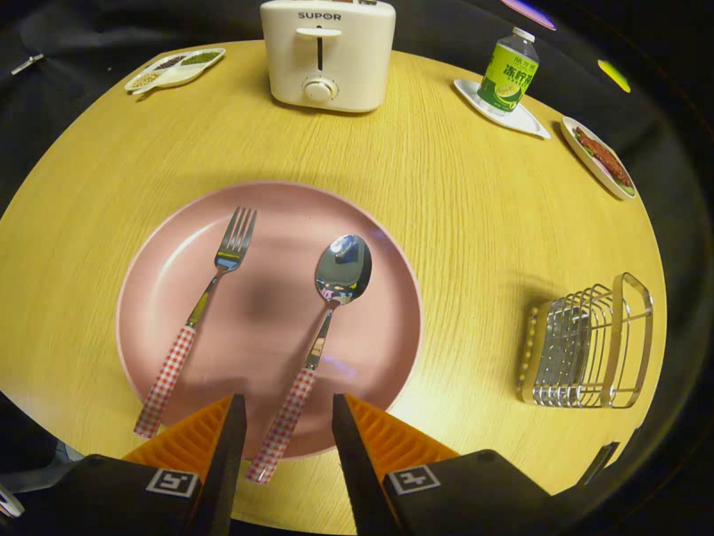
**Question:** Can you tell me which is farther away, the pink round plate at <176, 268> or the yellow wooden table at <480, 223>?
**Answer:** yellow wooden table

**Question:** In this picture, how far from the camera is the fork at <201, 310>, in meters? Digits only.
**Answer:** 0.167

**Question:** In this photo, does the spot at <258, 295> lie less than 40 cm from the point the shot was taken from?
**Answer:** Yep

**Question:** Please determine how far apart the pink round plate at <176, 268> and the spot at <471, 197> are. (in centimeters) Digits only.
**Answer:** 26.1

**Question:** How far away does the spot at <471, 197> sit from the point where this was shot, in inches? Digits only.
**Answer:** 10.1

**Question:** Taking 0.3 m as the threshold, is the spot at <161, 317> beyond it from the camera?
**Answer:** Nope

